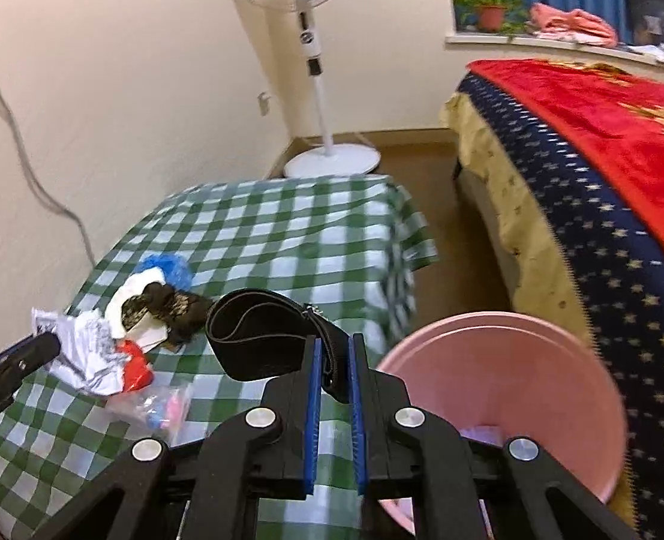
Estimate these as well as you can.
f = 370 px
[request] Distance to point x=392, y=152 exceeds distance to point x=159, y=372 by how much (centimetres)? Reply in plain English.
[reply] Roughly 120.1 centimeters farther from the camera.
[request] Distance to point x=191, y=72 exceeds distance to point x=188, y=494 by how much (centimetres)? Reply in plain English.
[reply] Roughly 74.7 centimeters farther from the camera.
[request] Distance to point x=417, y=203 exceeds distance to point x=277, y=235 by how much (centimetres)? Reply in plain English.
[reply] Roughly 69.2 centimeters farther from the camera.
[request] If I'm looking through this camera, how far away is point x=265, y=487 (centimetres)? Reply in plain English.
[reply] Looks like 6.5 centimeters.
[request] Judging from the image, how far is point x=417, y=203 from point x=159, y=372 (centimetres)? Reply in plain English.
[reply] I get 104.7 centimeters.
